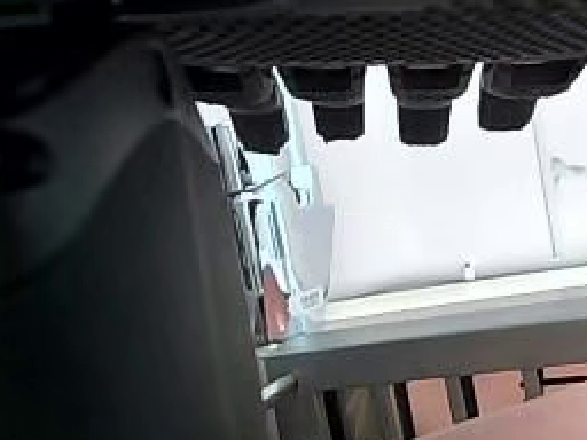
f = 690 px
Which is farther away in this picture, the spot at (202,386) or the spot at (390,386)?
spot at (390,386)
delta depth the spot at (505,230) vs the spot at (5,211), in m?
0.337
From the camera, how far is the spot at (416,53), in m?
0.076
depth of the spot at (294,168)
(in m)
0.371
